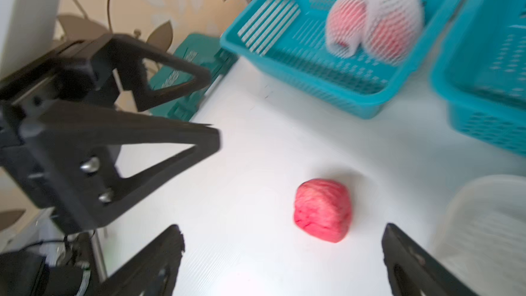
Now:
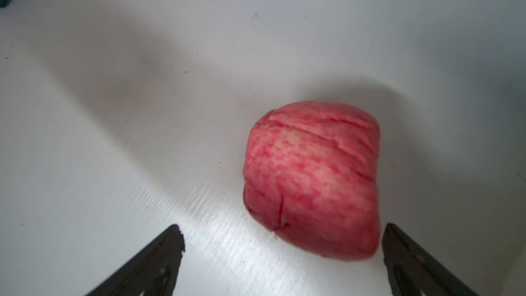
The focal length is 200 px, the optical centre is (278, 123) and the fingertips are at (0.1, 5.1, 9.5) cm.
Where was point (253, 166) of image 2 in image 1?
[298, 200]
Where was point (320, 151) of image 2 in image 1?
[319, 194]
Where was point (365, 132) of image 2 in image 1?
[336, 189]
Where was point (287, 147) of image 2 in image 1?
[309, 193]
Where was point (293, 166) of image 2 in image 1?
[311, 199]
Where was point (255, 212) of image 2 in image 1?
[297, 220]
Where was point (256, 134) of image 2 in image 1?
[299, 189]
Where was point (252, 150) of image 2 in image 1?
[298, 195]
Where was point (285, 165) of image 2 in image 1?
[309, 199]
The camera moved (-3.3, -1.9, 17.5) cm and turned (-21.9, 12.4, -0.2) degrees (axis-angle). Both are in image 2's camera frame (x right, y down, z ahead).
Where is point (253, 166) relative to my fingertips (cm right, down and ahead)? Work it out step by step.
Same point in image 1: (298, 200)
Lens distortion: small, but non-square pixels can throw off triangulation
Depth by eye ≈ 10.2 cm
Right of the camera ≈ -1.3 cm
Down from the camera ≈ 2.0 cm
Offset = (right, down, depth) − fingertips = (-1.3, 2.0, 10.2) − (0.1, 5.1, 9.5) = (-1.4, -3.1, 0.7) cm
Would closing now pinch that exact spot? no
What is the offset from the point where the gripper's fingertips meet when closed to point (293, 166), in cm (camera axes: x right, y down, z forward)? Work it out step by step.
Same point in image 1: (311, 199)
Lens distortion: small, but non-square pixels can throw off triangulation
Depth by eye ≈ 9.4 cm
Right of the camera ≈ 0.8 cm
Down from the camera ≈ 1.9 cm
Offset = (right, down, depth) − fingertips = (0.8, 1.9, 9.4) − (0.1, 5.1, 9.5) = (0.7, -3.2, -0.1) cm
Would closing now pinch that exact spot? no
